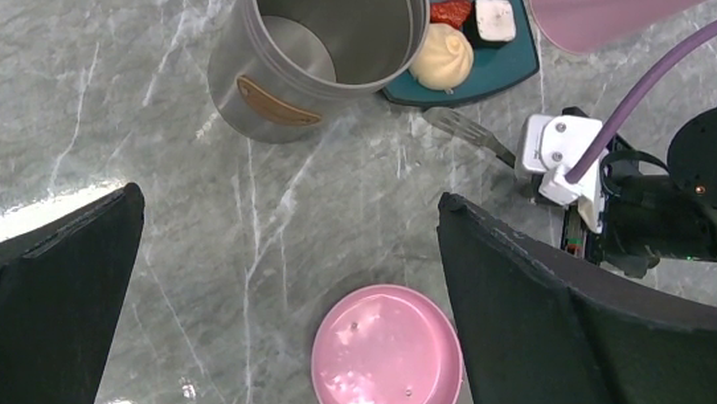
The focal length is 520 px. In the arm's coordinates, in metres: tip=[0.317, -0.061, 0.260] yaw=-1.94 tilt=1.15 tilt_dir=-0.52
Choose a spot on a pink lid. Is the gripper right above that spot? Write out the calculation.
Pink lid: at (385, 356)
Where the gripper would land: (196, 242)
Error right in the picture ≈ 0.147 m
Error up in the picture ≈ -0.083 m
Picture right, in the arm's axes = (cos(yaw), sin(yaw)) = (cos(-1.94), sin(-1.94)) = (-0.361, -0.933)
Picture up, in the arm's axes = (-sin(yaw), cos(yaw)) = (0.933, -0.361)
Move = error right × picture right + error up × picture up = 0.147 × (-0.361, -0.933) + (-0.083) × (0.933, -0.361) = (-0.131, -0.107) m
Goal = tip + move = (0.317, -0.061) + (-0.131, -0.107) = (0.186, -0.168) m
Length of the move = √((-0.131)² + (-0.107)²) = 0.169 m
Lined up (within 0.02 m)? 0.169 ≥ 0.02, so no
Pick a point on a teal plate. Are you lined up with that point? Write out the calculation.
Teal plate: at (503, 68)
Where the gripper would land: (196, 242)
Error right in the picture ≈ 0.266 m
Error up in the picture ≈ 0.163 m
Picture right, in the arm's axes = (cos(yaw), sin(yaw)) = (cos(-1.94), sin(-1.94)) = (-0.361, -0.933)
Picture up, in the arm's axes = (-sin(yaw), cos(yaw)) = (0.933, -0.361)
Move = error right × picture right + error up × picture up = 0.266 × (-0.361, -0.933) + 0.163 × (0.933, -0.361) = (0.056, -0.307) m
Goal = tip + move = (0.317, -0.061) + (0.056, -0.307) = (0.373, -0.368) m
Length of the move = √(0.056² + (-0.307)²) = 0.312 m
Lined up (within 0.02 m)? 0.312 ≥ 0.02, so no
